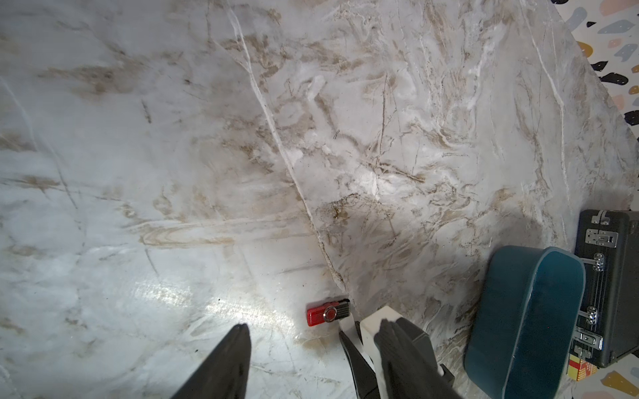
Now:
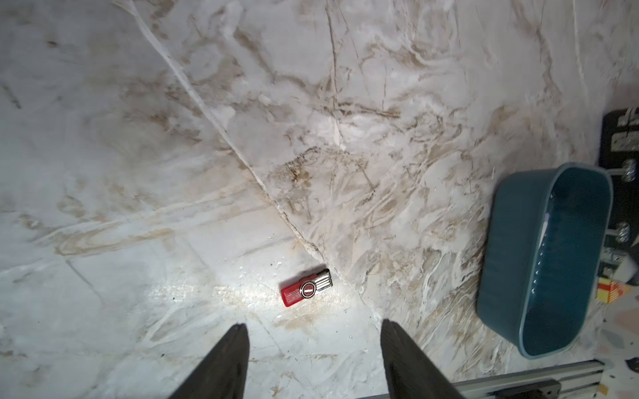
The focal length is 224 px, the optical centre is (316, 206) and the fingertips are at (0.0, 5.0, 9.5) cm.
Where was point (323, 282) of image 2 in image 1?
[341, 310]
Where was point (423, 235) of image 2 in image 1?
[428, 285]
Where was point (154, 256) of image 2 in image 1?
[213, 259]
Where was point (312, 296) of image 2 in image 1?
[331, 321]
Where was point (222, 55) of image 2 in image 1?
[303, 111]
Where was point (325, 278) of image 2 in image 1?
[344, 306]
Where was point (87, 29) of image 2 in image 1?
[214, 76]
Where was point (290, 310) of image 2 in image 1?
[310, 330]
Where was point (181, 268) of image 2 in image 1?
[231, 274]
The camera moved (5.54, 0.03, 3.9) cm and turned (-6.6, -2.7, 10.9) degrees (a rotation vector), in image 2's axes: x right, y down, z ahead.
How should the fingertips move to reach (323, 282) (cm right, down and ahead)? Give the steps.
Same point in image 1: (341, 310)
Lens distortion: small
Without the rotation = (341, 310) rotated by (6.6, 2.7, -10.9) degrees = (367, 274)
Shift in x = 367 − 323 = 44 px
Pixels from centre = 367 − 316 = 51 px
Depth = (focal length × move right − pixels from centre × move ahead) ÷ shift = (224 × 5.54 − 51 × 3.9) ÷ 44 = (1240.96 − 198.9) ÷ 44 = 1042.06 ÷ 44 = 23.7 cm
Right of the camera ≈ 0.8 cm
Down from the camera ≈ 7.5 cm
Offset = (right, down, depth) − fingertips = (0.8, 7.5, 23.7) − (0.0, 5.0, 9.5) = (0.8, 2.5, 14.2) cm
Between the fingers? no
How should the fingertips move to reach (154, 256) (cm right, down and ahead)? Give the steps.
Same point in image 1: (213, 259)
Lens distortion: small
Without the rotation = (213, 259) rotated by (6.6, 2.7, -10.9) degrees = (237, 248)
Shift in x = 237 − 154 = 83 px
Pixels from centre = 237 − 316 = -79 px
Depth = (focal length × move right − pixels from centre × move ahead) ÷ shift = (224 × 5.54 − (-79) × 3.9) ÷ 83 = (1240.96 − (-308.1)) ÷ 83 = 1549.06 ÷ 83 = 18.7 cm
Right of the camera ≈ -13.5 cm
Down from the camera ≈ 3.9 cm
Offset = (right, down, depth) − fingertips = (-13.5, 3.9, 18.7) − (0.0, 5.0, 9.5) = (-13.5, -1.1, 9.2) cm
Between the fingers? no
